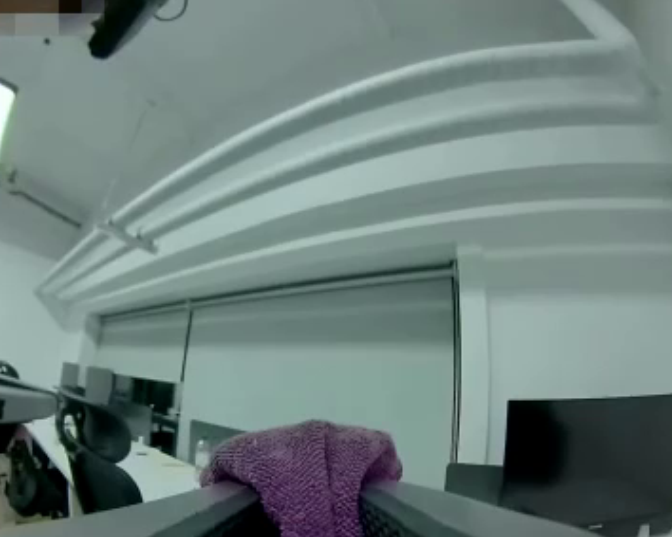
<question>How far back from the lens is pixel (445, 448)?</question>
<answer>38.4 inches</answer>
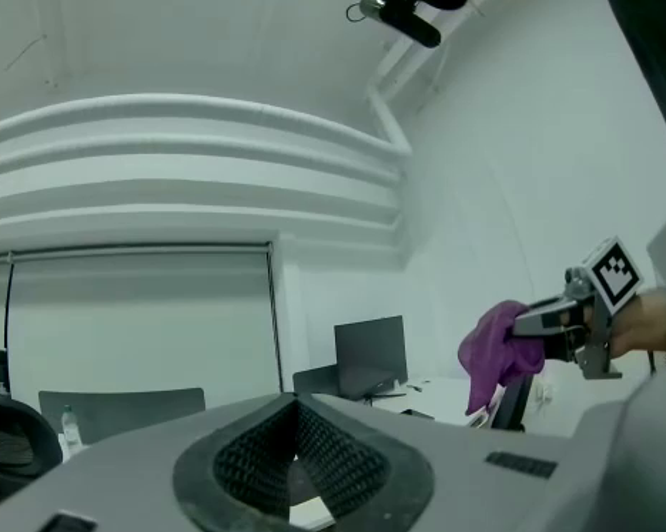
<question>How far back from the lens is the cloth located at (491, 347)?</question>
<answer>9.9 inches</answer>
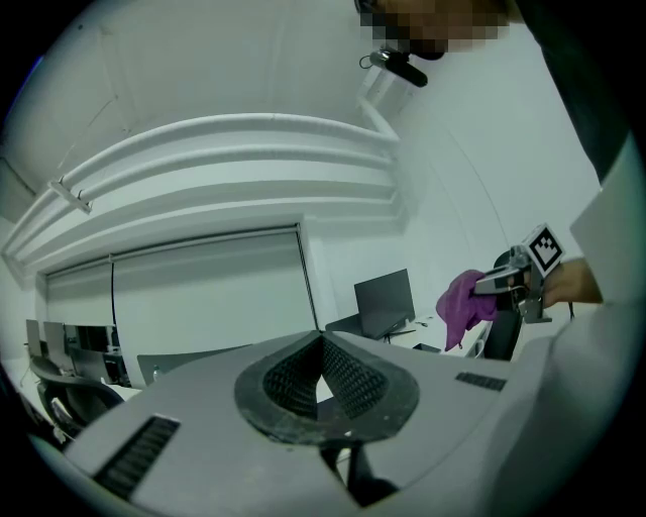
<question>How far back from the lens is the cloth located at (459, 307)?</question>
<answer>8.8 inches</answer>
